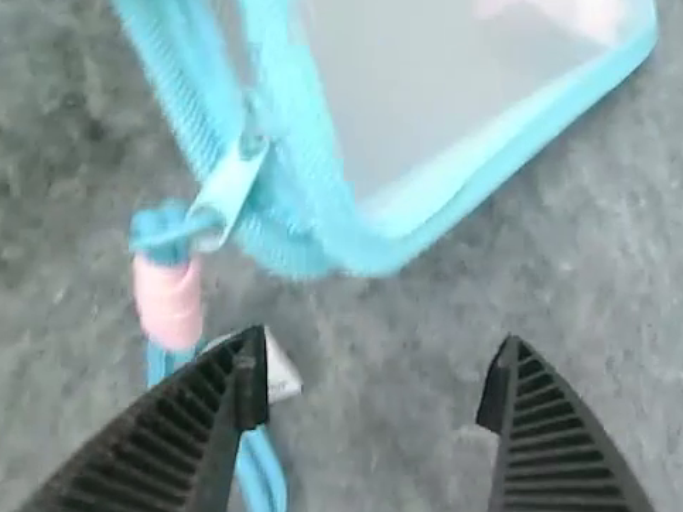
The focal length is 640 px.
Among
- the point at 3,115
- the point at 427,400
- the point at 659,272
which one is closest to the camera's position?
the point at 3,115

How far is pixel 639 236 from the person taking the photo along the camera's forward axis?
25.3 cm

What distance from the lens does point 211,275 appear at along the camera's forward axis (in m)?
0.210

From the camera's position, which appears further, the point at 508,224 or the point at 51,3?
the point at 508,224

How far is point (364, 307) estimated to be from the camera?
0.222m

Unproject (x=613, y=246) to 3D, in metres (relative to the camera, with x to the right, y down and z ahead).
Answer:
(0.105, -0.004, 0.250)

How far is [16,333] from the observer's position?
0.636 feet

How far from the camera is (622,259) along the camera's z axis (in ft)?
0.822

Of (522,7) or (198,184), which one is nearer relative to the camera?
(198,184)

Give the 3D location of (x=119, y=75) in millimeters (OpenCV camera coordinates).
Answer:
(-72, -59, 206)

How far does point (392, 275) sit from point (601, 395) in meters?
0.094

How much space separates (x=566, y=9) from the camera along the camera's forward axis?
9.62 inches

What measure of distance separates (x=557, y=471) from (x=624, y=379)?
174mm

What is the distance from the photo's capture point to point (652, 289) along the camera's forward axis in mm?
253

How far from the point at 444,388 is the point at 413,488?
0.036m

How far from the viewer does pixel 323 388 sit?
217 mm

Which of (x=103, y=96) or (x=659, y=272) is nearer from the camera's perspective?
(x=103, y=96)

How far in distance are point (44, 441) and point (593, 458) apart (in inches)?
6.46

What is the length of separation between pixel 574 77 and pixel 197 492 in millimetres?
204

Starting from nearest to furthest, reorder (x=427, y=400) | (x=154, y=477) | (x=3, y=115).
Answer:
(x=154, y=477), (x=3, y=115), (x=427, y=400)

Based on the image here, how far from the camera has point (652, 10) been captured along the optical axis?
25.6 cm

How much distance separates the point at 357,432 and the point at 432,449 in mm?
28

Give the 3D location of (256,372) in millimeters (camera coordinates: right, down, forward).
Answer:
(-16, 22, 122)
